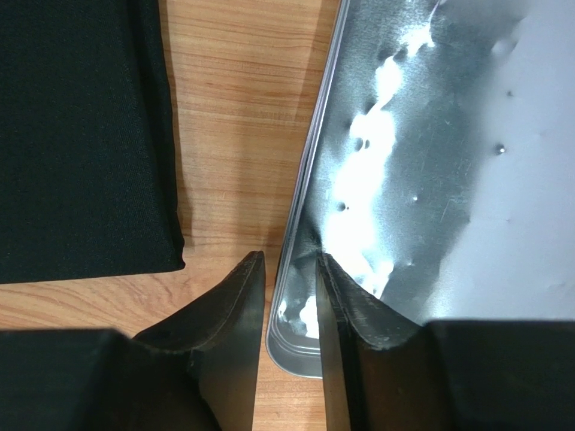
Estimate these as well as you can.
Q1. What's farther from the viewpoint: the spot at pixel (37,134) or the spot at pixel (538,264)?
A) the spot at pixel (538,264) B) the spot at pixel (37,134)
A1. A) the spot at pixel (538,264)

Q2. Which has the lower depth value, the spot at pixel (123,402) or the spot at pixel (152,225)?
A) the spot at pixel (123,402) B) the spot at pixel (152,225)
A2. A) the spot at pixel (123,402)

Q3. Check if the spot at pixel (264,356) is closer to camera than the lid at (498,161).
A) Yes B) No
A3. B) No

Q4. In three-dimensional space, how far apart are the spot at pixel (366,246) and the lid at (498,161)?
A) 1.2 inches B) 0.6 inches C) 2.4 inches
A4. C) 2.4 inches

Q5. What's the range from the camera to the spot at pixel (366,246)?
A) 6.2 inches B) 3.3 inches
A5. A) 6.2 inches

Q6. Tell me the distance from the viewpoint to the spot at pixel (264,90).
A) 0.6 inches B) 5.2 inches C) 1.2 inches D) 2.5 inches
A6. B) 5.2 inches

